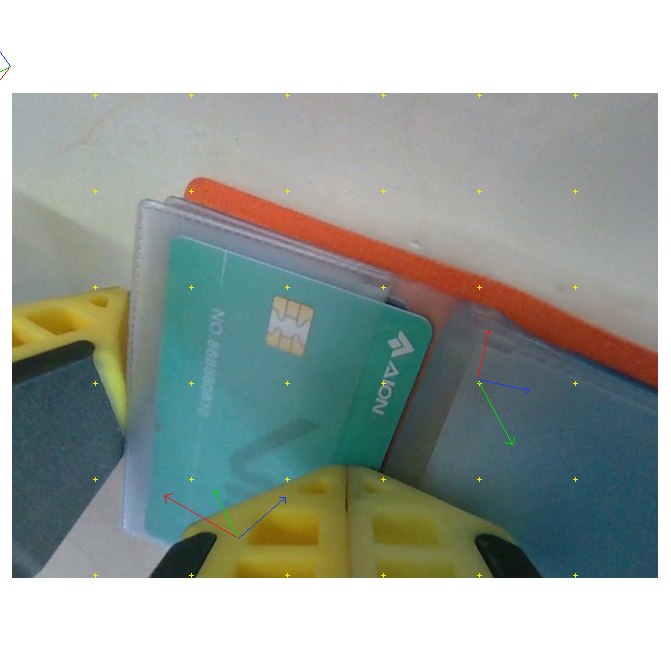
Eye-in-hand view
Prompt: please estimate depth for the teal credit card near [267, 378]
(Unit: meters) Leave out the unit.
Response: 0.087

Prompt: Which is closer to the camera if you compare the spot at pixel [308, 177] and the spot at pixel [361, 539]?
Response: spot at pixel [361, 539]

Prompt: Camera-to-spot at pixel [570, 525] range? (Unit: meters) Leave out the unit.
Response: 0.074

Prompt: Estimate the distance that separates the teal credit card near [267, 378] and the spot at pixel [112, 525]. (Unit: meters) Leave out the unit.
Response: 0.126

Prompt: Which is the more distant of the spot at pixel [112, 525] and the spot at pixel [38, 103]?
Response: spot at pixel [112, 525]

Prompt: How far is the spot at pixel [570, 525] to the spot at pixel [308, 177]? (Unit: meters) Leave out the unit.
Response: 0.082

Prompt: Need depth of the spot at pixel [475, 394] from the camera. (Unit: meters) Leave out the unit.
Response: 0.074

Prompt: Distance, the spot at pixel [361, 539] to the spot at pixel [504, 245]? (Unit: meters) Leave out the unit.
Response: 0.053

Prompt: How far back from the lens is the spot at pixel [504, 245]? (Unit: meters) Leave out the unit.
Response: 0.071

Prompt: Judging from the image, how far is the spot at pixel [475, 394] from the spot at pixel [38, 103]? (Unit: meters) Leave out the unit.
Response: 0.141

